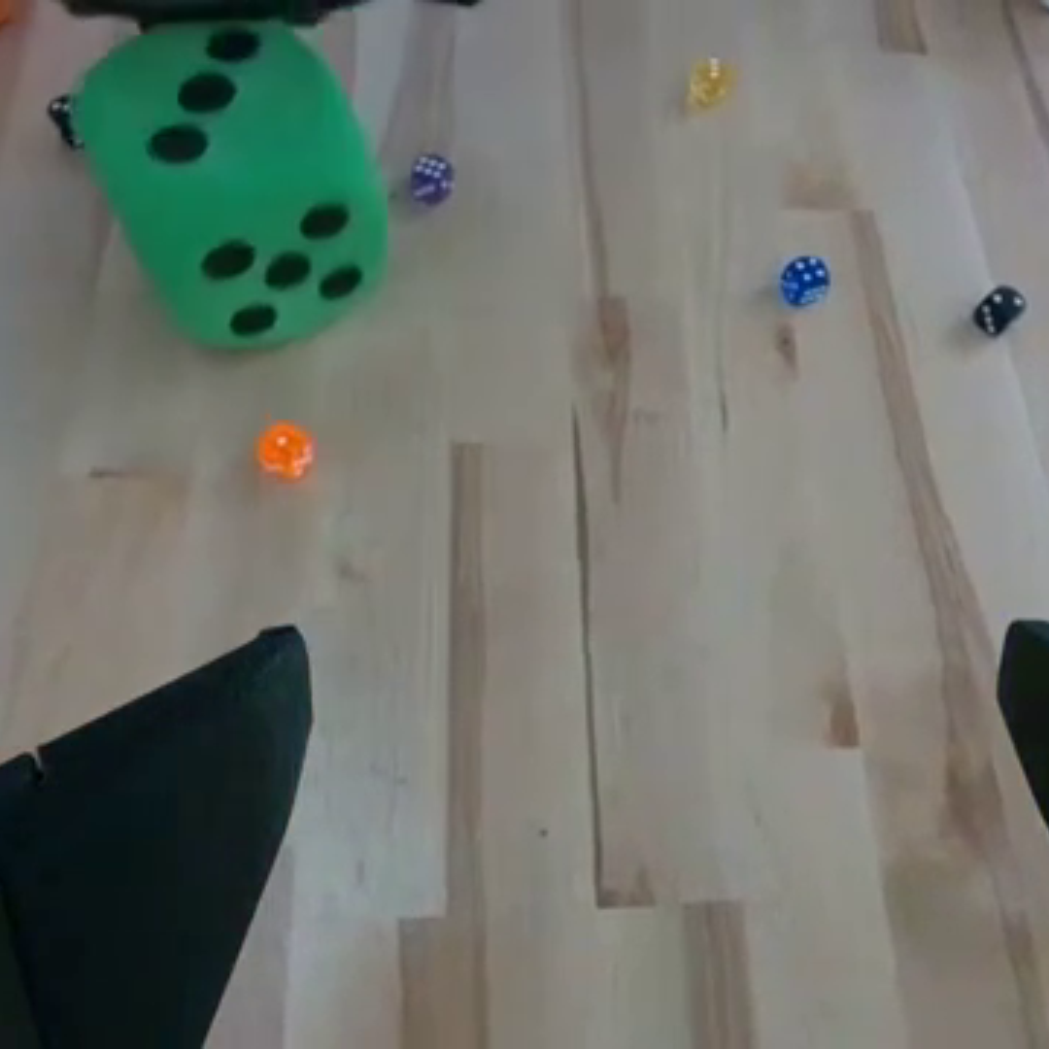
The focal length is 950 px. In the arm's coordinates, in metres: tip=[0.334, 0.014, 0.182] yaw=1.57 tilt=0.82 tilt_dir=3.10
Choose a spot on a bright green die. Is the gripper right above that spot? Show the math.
Bright green die: pixel (219, 129)
Where the gripper would land: (604, 872)
Offset right in the picture: about -0.117 m
Offset up in the picture: about 0.195 m
Picture right, in the arm's axes = (cos(yaw), sin(yaw)) = (cos(1.57), sin(1.57)) = (0.001, 1.000)
Picture up, in the arm's axes = (-sin(yaw), cos(yaw)) = (-1.000, 0.001)
Move = offset right * picture right + offset up * picture up = -0.117 * (0.001, 1.000) + 0.195 * (-1.000, 0.001) = (-0.195, -0.117) m
New position = tip + move = (0.334, 0.014) + (-0.195, -0.117) = (0.139, -0.103) m
Distance to move = sqrt((-0.195)^2 + (-0.117)^2) = 0.227 m
Lined up (within 0.02 m)? 0.227 >= 0.02, so no
